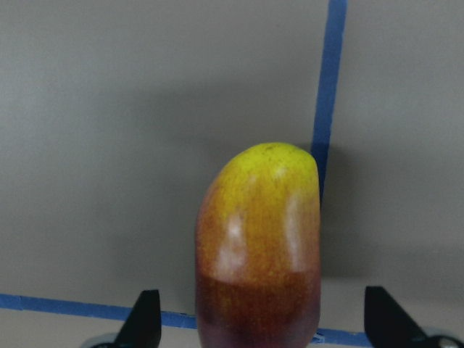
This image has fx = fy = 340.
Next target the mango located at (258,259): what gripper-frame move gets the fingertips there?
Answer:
left by 0.2 cm, then up by 2.5 cm, then back by 1.7 cm
